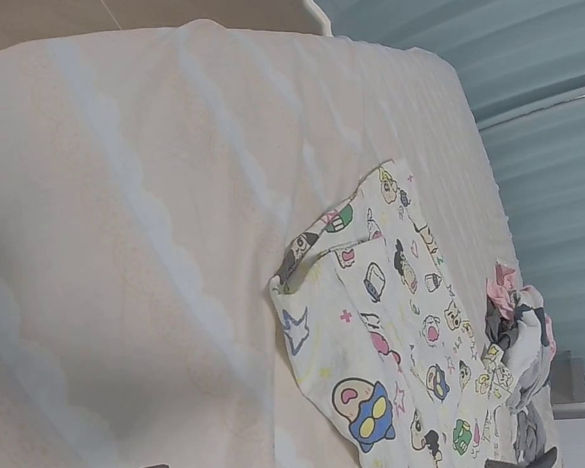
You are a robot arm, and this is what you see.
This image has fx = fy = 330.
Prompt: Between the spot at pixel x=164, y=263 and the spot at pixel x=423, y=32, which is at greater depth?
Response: the spot at pixel x=423, y=32

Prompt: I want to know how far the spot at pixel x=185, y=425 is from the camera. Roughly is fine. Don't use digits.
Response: thirteen centimetres

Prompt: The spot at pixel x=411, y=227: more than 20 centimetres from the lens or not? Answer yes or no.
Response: yes

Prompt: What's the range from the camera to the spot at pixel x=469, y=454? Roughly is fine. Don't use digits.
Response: thirty-five centimetres

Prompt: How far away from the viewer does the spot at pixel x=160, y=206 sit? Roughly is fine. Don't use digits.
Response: sixteen centimetres

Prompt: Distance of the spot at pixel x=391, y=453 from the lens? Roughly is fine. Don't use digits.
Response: nineteen centimetres

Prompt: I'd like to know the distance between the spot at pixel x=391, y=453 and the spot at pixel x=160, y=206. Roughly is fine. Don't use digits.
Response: twenty-one centimetres

